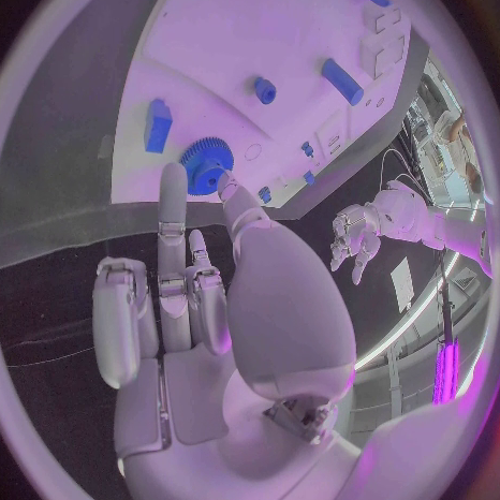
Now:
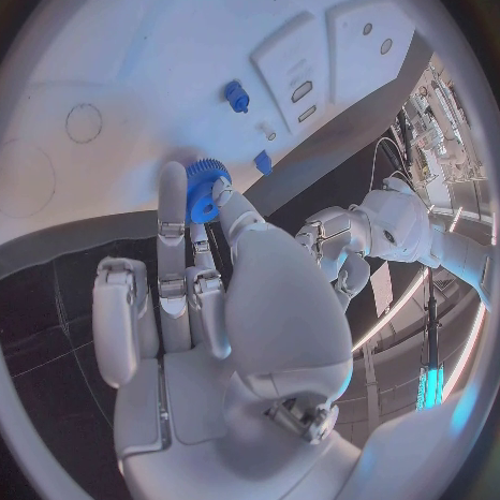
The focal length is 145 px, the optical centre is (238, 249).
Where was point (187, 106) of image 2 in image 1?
[288, 151]
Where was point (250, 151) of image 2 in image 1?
[303, 171]
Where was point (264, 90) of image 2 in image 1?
[317, 142]
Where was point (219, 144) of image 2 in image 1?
[291, 168]
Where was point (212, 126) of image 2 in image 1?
[293, 159]
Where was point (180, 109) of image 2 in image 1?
[285, 152]
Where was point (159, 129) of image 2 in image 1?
[274, 159]
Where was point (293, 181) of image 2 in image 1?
[322, 188]
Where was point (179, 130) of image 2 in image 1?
[281, 161]
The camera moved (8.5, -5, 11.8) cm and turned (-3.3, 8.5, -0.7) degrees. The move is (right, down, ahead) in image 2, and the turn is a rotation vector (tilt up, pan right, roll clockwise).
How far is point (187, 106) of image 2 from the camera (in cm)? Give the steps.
In image 1: (288, 151)
Lens distortion: too large to triangulate
Depth by eye: about 8.1 cm
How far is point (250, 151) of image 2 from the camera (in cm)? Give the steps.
In image 1: (303, 171)
Lens distortion: too large to triangulate
Depth by eye: about 17.3 cm
